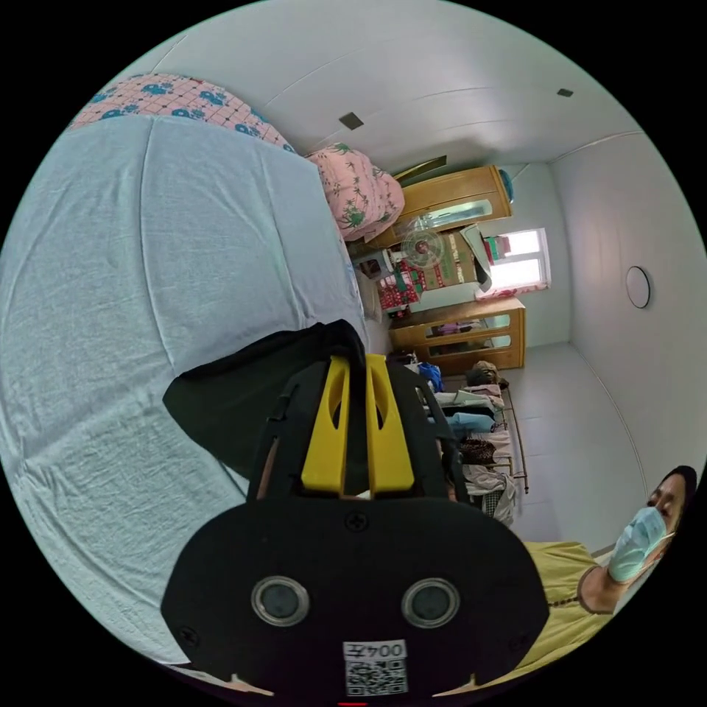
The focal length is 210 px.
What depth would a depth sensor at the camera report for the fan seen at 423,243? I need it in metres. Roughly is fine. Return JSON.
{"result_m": 1.9}
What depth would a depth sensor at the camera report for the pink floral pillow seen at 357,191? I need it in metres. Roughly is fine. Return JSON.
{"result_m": 1.0}
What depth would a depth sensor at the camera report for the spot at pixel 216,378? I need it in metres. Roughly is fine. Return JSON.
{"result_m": 0.3}
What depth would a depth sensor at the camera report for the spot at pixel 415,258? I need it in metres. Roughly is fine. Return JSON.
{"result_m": 2.1}
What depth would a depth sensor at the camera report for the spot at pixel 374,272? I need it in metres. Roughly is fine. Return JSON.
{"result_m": 2.3}
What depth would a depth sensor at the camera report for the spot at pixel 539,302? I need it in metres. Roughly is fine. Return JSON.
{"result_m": 2.5}
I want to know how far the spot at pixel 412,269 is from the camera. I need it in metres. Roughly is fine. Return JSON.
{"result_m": 2.4}
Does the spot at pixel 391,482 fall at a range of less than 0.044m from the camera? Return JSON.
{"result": false}
